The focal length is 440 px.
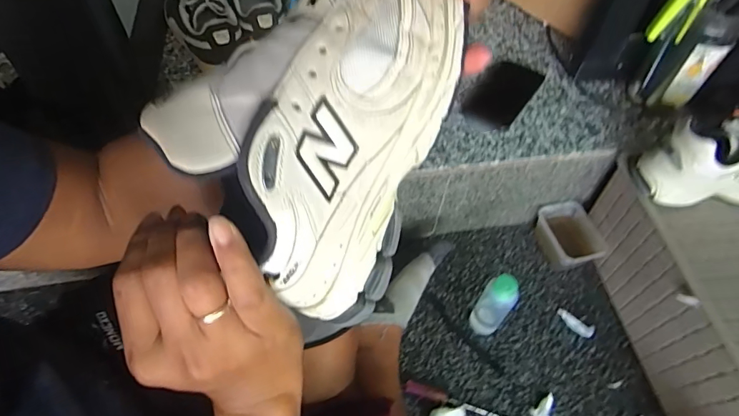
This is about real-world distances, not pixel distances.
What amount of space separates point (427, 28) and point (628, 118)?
0.629 meters

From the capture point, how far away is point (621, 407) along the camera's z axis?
0.614 m

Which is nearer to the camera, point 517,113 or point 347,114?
point 347,114

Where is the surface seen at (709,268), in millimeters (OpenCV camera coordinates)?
(436, 78, 560)

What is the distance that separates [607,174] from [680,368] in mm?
296

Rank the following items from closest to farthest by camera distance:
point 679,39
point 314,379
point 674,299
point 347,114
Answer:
point 347,114 < point 314,379 < point 674,299 < point 679,39

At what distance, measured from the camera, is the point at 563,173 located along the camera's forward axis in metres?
0.686

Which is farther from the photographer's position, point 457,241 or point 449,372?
point 457,241

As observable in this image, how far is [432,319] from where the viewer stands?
2.216 ft

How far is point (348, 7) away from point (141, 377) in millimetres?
209

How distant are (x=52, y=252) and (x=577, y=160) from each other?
2.148 ft

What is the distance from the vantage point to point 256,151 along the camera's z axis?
7.14 inches

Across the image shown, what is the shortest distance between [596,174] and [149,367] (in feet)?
2.274

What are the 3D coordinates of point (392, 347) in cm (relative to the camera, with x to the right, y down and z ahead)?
(3.1, 18.7, 58.7)

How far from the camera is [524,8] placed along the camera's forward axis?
2.831ft

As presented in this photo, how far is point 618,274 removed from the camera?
676mm

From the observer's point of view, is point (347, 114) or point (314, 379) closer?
point (347, 114)

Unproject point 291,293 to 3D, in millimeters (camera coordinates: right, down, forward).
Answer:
(-42, 46, 236)

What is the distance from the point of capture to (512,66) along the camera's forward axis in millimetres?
758

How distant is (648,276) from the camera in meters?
0.606

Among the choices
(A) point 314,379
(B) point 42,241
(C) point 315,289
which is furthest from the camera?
(A) point 314,379

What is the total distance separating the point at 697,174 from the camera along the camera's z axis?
1.805ft

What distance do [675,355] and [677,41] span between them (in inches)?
17.34
